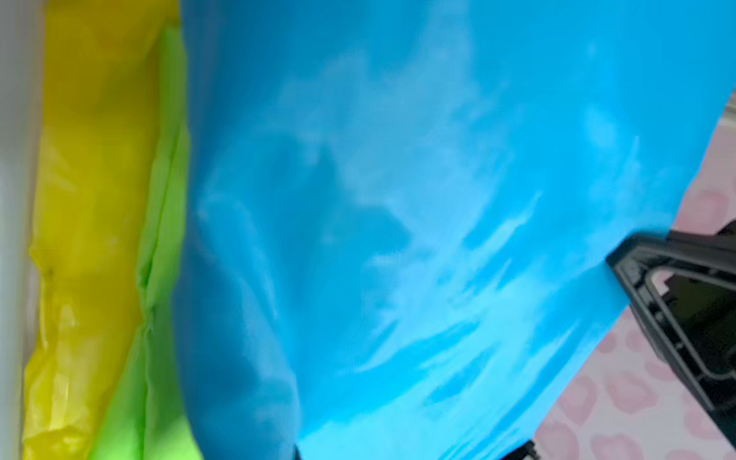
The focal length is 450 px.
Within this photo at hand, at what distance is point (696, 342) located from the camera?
236 millimetres

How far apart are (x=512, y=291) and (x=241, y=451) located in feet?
0.356

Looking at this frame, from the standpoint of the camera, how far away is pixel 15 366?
0.120 metres

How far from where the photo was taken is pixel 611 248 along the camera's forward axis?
0.684 feet

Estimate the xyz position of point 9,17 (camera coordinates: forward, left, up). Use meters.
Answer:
(0.080, 0.076, 0.043)

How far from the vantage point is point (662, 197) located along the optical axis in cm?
20.1

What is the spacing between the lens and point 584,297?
0.698 ft

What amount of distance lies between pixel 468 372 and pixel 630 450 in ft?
2.425

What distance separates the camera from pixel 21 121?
9.1 centimetres

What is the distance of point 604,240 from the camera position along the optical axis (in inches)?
7.75

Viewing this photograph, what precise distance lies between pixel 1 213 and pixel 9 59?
0.036m

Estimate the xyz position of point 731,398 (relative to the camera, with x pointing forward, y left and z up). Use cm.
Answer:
(23.2, -14.4, -6.4)

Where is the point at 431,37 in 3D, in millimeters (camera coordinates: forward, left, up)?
(56, -7, 22)

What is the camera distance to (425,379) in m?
0.137

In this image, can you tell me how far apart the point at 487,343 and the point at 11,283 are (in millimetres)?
145

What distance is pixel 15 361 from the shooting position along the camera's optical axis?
11.9 centimetres
